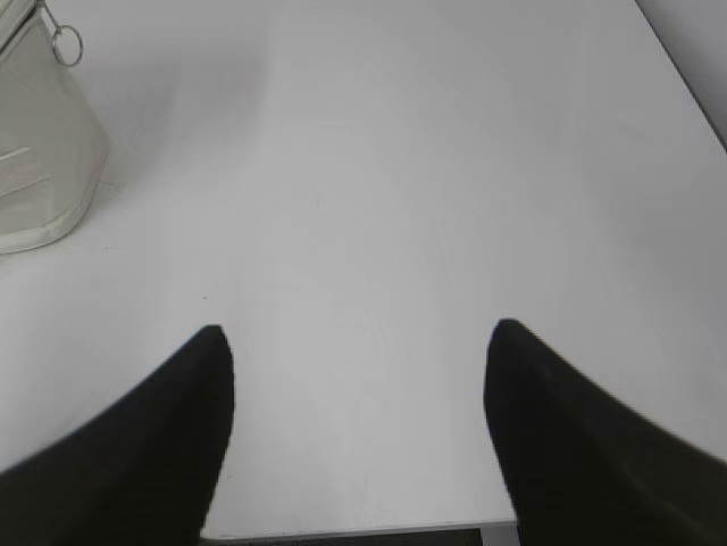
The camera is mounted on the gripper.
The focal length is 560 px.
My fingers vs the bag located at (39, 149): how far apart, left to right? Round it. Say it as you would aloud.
left by twenty-two centimetres
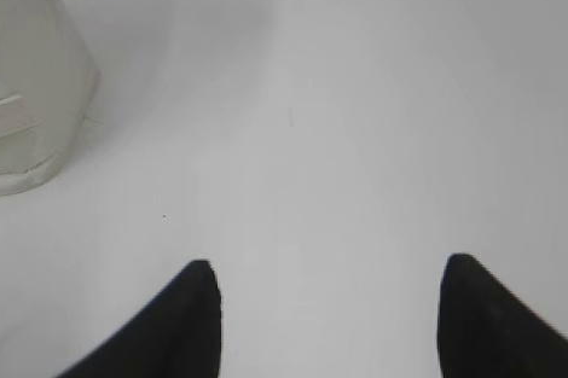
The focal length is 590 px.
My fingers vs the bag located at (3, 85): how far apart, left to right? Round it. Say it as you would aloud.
left by nineteen centimetres
